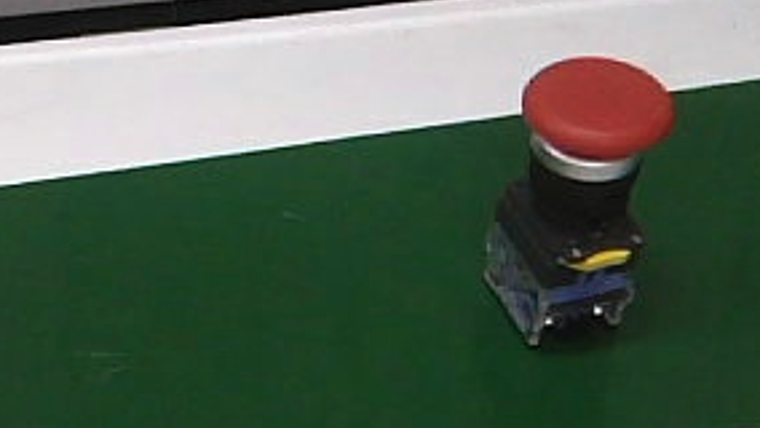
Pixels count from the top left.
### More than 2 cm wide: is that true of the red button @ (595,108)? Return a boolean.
True

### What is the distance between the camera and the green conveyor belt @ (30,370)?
Approximately 37.9 cm

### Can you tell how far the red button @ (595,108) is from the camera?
Approximately 33.1 cm

